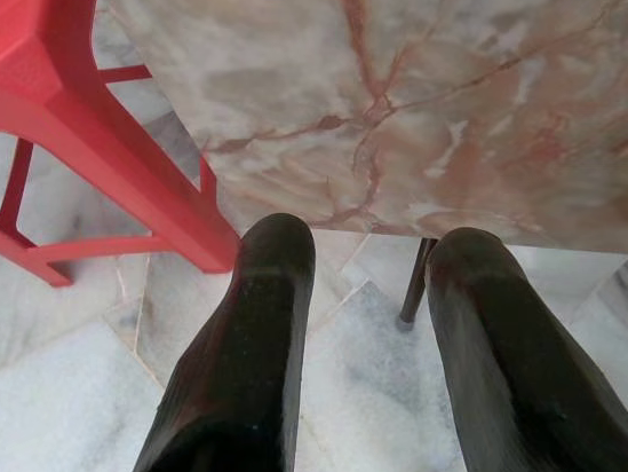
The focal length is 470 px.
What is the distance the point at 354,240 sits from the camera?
0.770 m

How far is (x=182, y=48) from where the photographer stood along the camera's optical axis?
28.7cm

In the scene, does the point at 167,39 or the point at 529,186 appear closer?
the point at 167,39

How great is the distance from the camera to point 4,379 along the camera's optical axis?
0.774 m

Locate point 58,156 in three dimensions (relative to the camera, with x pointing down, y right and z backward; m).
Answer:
(-0.081, -0.259, -0.477)

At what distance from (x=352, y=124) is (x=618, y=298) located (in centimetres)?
57.9

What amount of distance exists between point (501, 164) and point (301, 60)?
0.574 ft

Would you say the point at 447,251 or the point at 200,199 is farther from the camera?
the point at 200,199

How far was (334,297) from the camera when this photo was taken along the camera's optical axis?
73.9 cm

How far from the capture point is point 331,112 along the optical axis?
32.4 centimetres

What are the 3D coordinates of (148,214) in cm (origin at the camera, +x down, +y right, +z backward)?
(-2.7, -21.0, -59.2)

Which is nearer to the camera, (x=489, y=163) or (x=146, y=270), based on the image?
(x=489, y=163)

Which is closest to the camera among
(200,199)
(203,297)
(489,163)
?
(489,163)

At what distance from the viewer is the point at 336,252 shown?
2.515 feet

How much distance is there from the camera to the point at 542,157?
0.332m

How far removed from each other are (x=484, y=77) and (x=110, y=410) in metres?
0.717

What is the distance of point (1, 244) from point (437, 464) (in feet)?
2.226

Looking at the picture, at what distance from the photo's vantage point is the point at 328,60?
0.909 feet

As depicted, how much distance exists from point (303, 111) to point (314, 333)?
0.463 meters

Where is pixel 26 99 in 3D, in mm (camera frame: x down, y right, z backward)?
(-118, -247, -406)

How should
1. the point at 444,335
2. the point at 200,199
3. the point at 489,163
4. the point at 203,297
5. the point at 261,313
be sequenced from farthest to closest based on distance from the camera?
the point at 203,297 > the point at 200,199 > the point at 489,163 > the point at 444,335 > the point at 261,313

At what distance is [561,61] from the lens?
248 millimetres

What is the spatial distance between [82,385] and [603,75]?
2.615 feet
